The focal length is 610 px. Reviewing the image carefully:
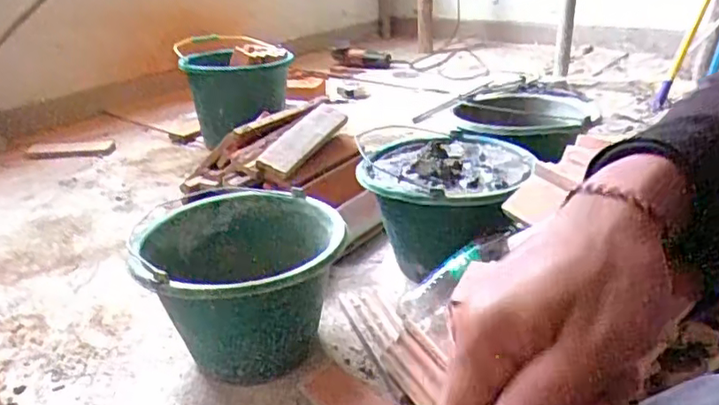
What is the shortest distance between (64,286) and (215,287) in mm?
512

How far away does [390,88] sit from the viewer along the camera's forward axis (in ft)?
7.120

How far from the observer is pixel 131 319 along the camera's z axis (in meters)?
0.931

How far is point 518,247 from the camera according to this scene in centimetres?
73.4

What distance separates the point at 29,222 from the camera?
48.83 inches

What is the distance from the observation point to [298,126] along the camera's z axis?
1184mm

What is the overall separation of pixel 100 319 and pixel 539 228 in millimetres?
664

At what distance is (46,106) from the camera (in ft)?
5.543

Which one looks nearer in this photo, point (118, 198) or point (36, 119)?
point (118, 198)

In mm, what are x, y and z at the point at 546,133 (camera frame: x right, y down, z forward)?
(331, -122, 1098)

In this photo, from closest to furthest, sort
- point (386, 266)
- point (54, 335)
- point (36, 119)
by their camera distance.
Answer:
point (54, 335) → point (386, 266) → point (36, 119)

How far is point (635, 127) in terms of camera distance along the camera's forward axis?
5.525ft

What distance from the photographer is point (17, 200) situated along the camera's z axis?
4.424 feet

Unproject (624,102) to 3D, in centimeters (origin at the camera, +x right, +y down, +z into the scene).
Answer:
(77.4, -29.4, 181.2)

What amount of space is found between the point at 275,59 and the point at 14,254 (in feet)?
2.496

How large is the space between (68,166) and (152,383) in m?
0.931

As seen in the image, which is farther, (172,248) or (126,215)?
(126,215)

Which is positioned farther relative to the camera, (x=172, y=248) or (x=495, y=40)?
(x=495, y=40)

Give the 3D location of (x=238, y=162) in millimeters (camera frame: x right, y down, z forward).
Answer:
(-223, -74, 1124)

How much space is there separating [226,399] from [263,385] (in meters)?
0.048

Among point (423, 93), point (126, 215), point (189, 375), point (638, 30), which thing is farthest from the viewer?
point (638, 30)

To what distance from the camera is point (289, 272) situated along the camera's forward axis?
691mm

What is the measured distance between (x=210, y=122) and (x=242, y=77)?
162 mm
